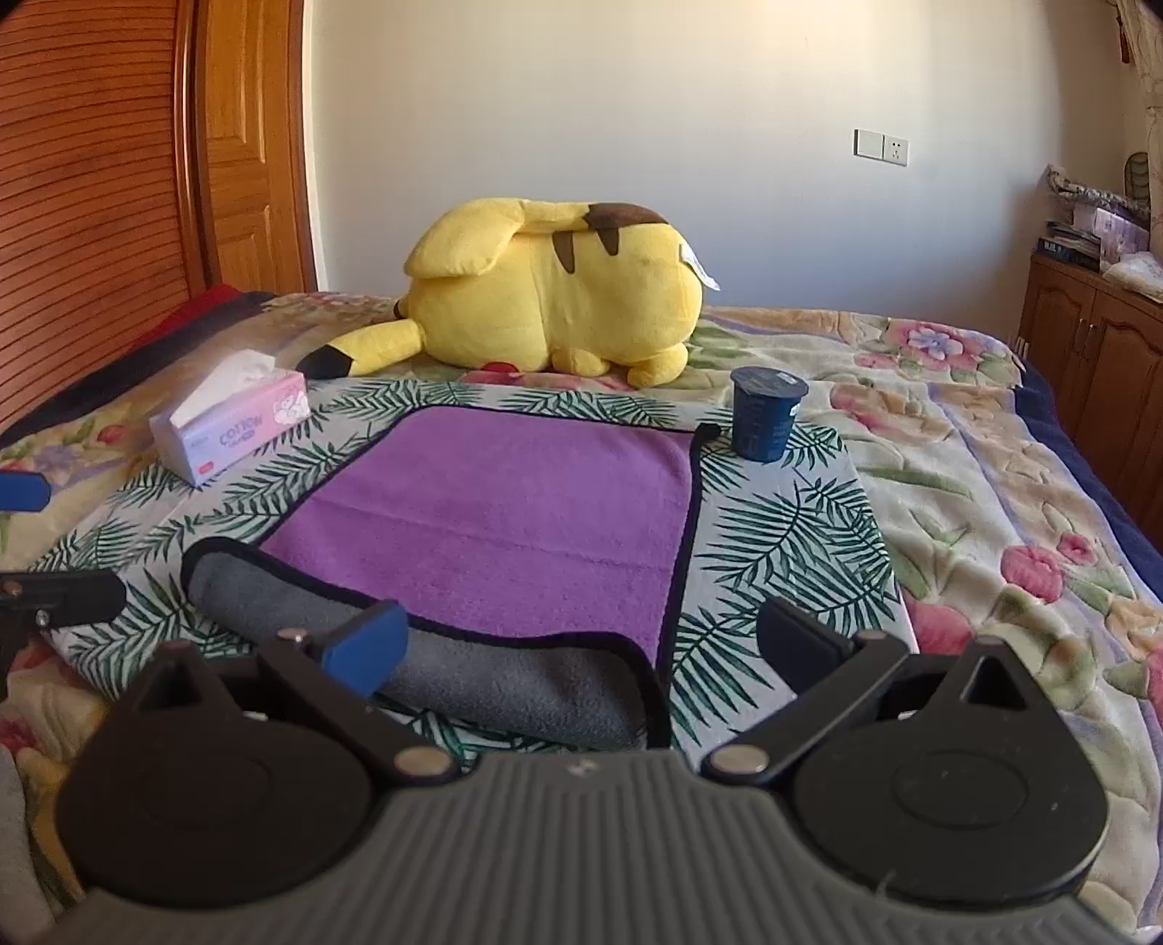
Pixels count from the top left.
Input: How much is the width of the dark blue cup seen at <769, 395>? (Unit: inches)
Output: Around 2.1 in
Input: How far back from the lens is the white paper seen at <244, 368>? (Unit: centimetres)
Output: Around 43.8 cm
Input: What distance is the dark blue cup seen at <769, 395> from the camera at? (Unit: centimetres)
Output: Around 41.2 cm
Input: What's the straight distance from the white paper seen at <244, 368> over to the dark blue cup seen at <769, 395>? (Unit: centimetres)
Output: Around 47.9 cm
